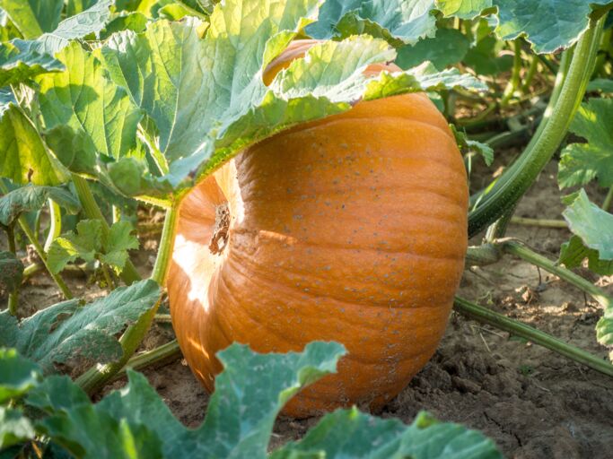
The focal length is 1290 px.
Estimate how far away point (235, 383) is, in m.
0.974
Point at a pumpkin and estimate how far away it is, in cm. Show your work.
Position in the image: (328, 247)
Opposite edges: (194, 371), (450, 132)
Apparent size = √((450 - 194)² + (371 - 132)²) = 350 px
Physical size ≈ 32.8 cm
Depth = focal length · physical size / apparent size = 1290 · 32.8 / 350 = 120.9 cm
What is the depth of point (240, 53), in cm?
120.5
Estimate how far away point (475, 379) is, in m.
1.336
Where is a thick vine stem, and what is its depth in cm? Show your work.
Position in the image: (542, 138)
Opposite edges: (472, 235), (603, 21)
Apparent size = √((603 - 472)² + (235 - 21)²) = 251 px
Physical size ≈ 27.4 cm
Depth = focal length · physical size / apparent size = 1290 · 27.4 / 251 = 140.8 cm
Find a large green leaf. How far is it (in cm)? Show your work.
Position in the image: (234, 89)
Opposite edges: (132, 97), (482, 86)
Apparent size = √((482 - 132)² + (97 - 86)²) = 350 px
Physical size ≈ 32.4 cm
Depth = focal length · physical size / apparent size = 1290 · 32.4 / 350 = 119.4 cm
